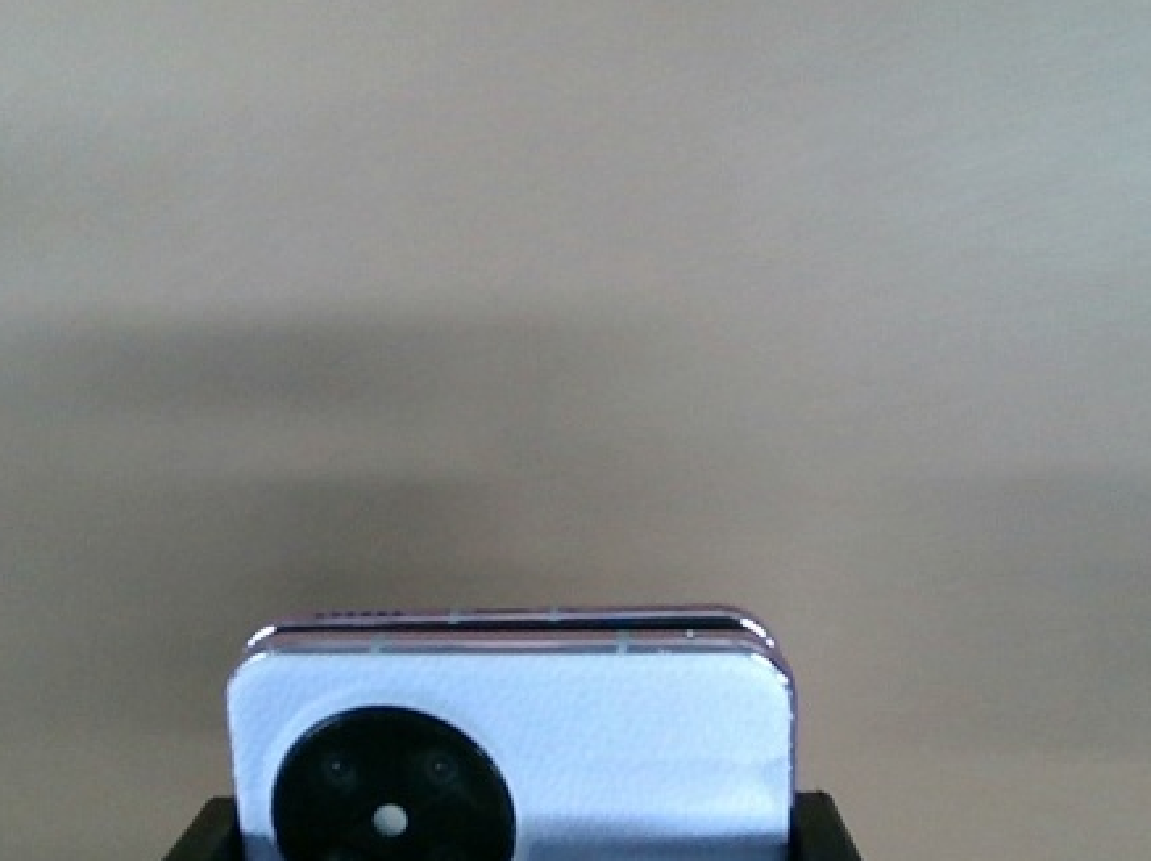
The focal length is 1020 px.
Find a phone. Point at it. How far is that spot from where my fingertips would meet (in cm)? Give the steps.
Where the fingertips would meet: pixel (521, 822), depth ~ 16.4 cm
Phone: pixel (512, 833), depth ~ 12.6 cm
Forward = object depth - fingertip depth = 12.6 - 16.4 = -3.8 cm
Right of the fingertips ~ 0.1 cm
Down from the fingertips ~ -1.3 cm
Straight-line distance = sqrt(forward**2 + right**2 + down**2) = sqrt((-3.8)**2 + 0.1**2 + (-1.3)**2) = 4.0 cm
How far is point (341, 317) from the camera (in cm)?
33.3
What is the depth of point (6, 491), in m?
0.358
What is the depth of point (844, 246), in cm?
31.1
